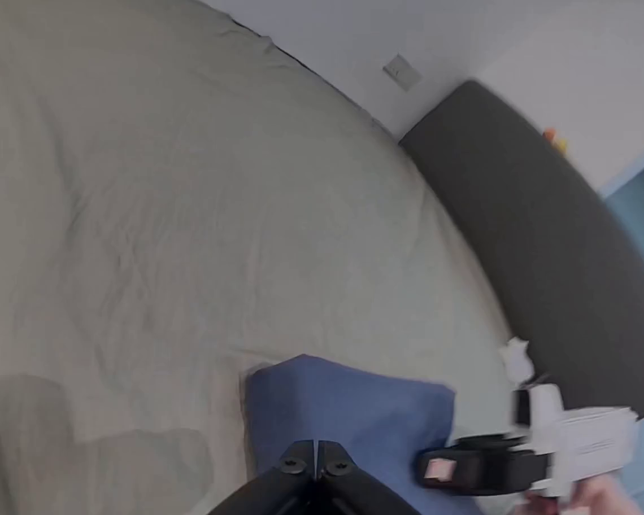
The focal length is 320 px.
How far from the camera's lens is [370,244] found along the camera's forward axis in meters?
0.48

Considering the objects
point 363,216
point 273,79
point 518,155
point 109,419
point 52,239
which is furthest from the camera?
point 518,155

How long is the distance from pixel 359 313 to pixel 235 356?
17.3 centimetres

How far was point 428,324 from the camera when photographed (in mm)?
469

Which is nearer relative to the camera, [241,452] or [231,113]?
[241,452]

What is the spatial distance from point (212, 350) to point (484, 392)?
50.6cm

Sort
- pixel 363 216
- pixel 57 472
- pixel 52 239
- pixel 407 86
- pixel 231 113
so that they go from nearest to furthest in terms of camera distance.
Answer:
pixel 57 472
pixel 52 239
pixel 231 113
pixel 363 216
pixel 407 86

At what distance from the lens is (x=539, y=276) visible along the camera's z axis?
0.86 metres

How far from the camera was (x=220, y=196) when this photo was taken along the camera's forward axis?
0.988 ft

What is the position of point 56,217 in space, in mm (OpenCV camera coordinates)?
(-174, -33, 166)

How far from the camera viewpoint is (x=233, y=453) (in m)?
0.16

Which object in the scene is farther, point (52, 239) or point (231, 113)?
point (231, 113)

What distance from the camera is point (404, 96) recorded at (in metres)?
1.38

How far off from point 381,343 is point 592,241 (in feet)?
2.86

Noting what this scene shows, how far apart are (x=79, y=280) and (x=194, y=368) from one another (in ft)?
0.30

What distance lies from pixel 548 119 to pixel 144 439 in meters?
1.49

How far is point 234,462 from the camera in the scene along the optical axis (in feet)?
0.53

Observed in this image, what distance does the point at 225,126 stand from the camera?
0.40 meters

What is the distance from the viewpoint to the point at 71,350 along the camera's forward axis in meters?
0.13

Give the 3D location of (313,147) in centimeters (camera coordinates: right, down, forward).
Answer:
(-1.4, -20.4, 57.4)

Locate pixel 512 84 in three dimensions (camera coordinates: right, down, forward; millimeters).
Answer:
(850, -815, 1177)

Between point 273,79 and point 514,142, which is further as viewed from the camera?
point 514,142

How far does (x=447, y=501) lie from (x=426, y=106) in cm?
159.5
